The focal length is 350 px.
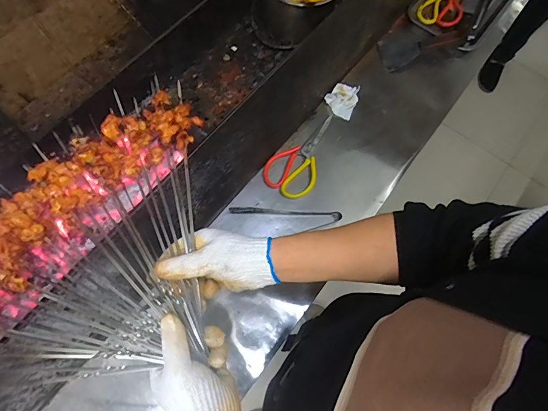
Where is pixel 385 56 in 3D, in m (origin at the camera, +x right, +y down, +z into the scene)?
(0.287, -0.381, 0.894)

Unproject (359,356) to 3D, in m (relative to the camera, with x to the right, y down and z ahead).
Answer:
(0.077, 0.134, 0.312)

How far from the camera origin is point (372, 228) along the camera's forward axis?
42.7 centimetres

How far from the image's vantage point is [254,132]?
61.6 cm

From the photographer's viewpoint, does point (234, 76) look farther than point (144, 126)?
Yes

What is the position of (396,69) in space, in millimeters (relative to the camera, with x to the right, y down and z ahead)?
(308, -341, 875)

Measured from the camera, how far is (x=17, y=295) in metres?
0.42

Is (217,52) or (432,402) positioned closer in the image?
(432,402)

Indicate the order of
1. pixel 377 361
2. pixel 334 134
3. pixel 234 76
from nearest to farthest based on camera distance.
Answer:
1. pixel 377 361
2. pixel 234 76
3. pixel 334 134

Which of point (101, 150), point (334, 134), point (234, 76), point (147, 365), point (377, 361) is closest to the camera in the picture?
point (377, 361)

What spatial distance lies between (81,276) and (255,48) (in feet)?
1.63

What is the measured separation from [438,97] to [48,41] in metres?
0.92

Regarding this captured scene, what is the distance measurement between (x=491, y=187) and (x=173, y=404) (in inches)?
69.15

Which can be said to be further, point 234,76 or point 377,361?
point 234,76

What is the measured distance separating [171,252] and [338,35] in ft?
1.74

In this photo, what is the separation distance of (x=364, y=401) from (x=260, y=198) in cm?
52.1

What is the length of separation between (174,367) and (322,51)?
597 millimetres

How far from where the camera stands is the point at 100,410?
60.6 centimetres

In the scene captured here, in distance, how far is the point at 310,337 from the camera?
0.43 meters

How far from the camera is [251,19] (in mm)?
700

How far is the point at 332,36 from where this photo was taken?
0.67 meters

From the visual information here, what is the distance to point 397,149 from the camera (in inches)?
31.53

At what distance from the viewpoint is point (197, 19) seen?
687 millimetres
